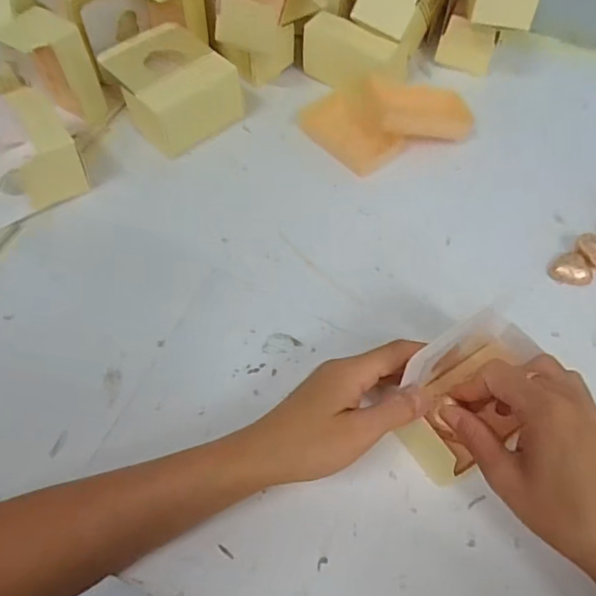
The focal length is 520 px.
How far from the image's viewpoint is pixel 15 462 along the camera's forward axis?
37.0cm

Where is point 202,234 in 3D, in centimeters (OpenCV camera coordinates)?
(-8.8, -5.9, 47.9)

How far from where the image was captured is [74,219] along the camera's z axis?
47.8 centimetres

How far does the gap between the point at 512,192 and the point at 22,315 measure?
0.455 metres

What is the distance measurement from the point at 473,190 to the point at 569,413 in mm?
278

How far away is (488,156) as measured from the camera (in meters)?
0.533

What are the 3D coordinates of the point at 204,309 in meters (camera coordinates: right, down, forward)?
(-0.079, 0.009, 0.440)

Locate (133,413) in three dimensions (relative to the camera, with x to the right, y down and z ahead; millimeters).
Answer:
(-123, 86, 389)

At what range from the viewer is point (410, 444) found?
14.65 inches

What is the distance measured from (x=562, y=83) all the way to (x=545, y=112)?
0.053 m

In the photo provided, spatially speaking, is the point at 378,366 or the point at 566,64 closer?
the point at 378,366

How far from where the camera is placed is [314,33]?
55.1 centimetres

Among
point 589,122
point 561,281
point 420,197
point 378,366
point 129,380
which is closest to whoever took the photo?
point 378,366

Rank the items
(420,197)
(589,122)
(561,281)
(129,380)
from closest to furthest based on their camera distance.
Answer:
(129,380) < (561,281) < (420,197) < (589,122)

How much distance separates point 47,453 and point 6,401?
0.177ft

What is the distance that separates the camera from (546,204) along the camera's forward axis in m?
0.497

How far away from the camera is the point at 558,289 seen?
0.445 m

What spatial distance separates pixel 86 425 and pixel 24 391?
0.056m

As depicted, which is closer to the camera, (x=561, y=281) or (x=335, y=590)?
(x=335, y=590)

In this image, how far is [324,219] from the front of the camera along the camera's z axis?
1.613ft

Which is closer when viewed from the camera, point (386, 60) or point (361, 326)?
point (361, 326)

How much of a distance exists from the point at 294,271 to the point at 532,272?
0.681 ft

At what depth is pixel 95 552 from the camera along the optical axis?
29.2 centimetres
